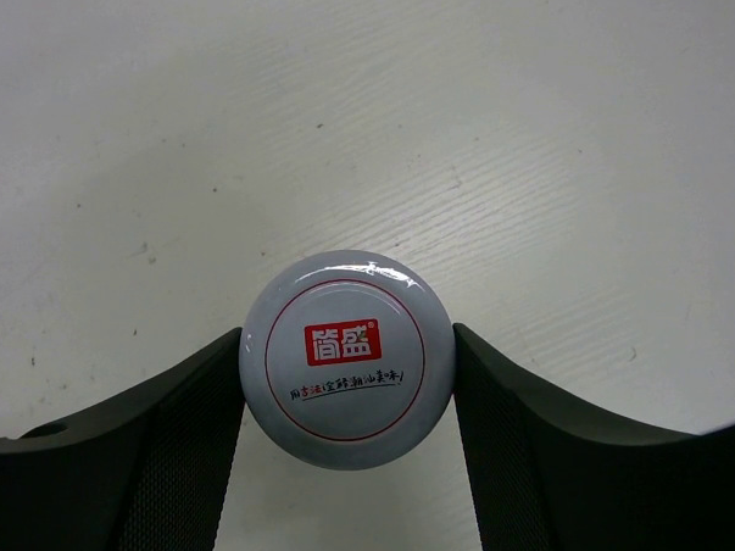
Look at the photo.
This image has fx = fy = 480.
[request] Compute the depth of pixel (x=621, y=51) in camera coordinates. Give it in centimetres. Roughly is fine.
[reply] 24 cm
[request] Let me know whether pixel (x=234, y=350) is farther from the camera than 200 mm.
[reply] nope
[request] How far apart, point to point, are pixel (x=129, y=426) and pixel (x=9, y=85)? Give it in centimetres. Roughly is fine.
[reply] 26 cm
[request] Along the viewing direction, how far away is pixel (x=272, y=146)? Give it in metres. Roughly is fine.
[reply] 0.24 m
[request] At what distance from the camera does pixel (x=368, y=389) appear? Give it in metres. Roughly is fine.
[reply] 0.13 m
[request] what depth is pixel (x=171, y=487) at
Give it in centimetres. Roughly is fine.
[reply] 9 cm
